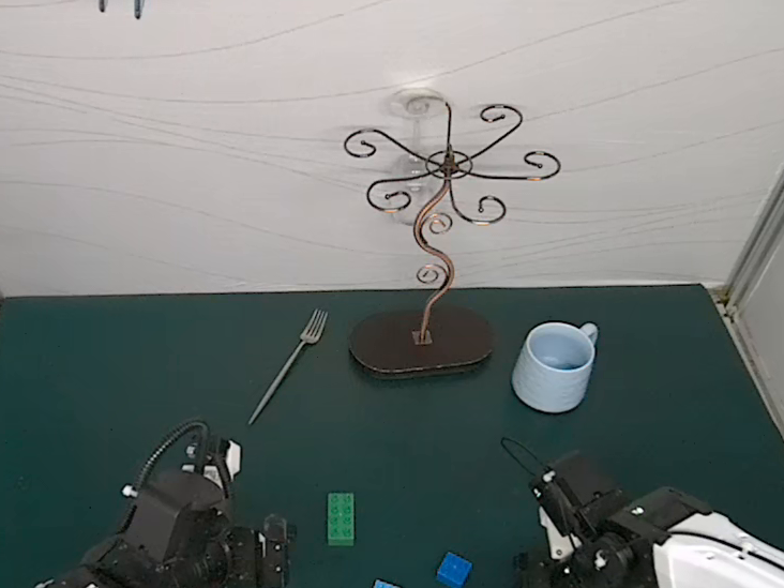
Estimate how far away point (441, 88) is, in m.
1.012
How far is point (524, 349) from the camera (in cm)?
108.0
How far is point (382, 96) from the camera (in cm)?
99.9
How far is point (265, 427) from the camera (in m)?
1.095
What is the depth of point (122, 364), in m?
1.138
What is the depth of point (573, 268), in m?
1.210
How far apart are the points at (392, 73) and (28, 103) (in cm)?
47.3
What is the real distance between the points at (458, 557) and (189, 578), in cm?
39.9
